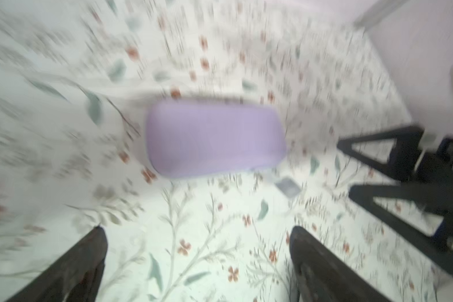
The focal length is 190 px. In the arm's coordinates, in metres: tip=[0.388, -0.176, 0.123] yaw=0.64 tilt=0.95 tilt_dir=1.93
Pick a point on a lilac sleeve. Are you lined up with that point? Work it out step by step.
Lilac sleeve: pixel (214, 139)
Going straight down, the gripper lands at: (162, 230)
Gap right in the image ≈ 0.039 m
Gap up in the image ≈ 0.079 m
Image right, in the arm's axes = (cos(yaw), sin(yaw)) = (cos(0.64), sin(0.64)) = (0.802, 0.597)
Image up, in the arm's axes = (-sin(yaw), cos(yaw)) = (-0.597, 0.802)
Move = gap right · image right + gap up · image up = 0.039 · (0.802, 0.597) + 0.079 · (-0.597, 0.802) = (-0.016, 0.087) m
Target = tip + move = (0.388, -0.176) + (-0.016, 0.087) = (0.372, -0.089) m
Length of the move = √((-0.016)² + 0.087²) = 0.088 m
Lined up (within 0.02 m)? 0.088 ≥ 0.02, so no
